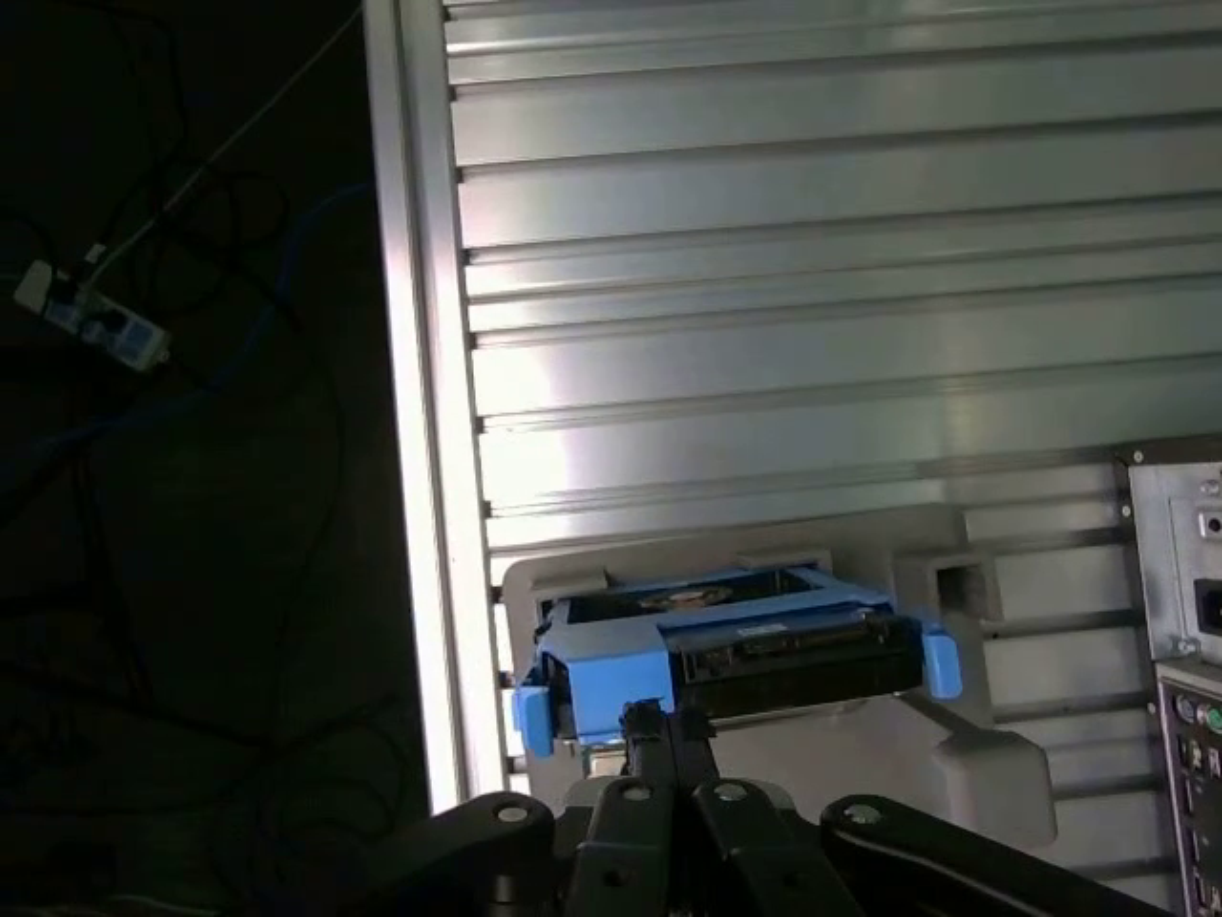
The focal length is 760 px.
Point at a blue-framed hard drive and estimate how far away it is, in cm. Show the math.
Position in the image: (728, 644)
Endpoints: (518, 679), (922, 622)
Size in pixels = sqrt((922 - 518)^2 + (679 - 622)^2) = 408 px
Real size: about 10.8 cm
Distance from the camera = focal length * real size / size in pixels = 760 * 10.8 / 408 = 20.1 cm
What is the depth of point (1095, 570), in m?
0.356
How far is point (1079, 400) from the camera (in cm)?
35.8
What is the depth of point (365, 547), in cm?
115.7
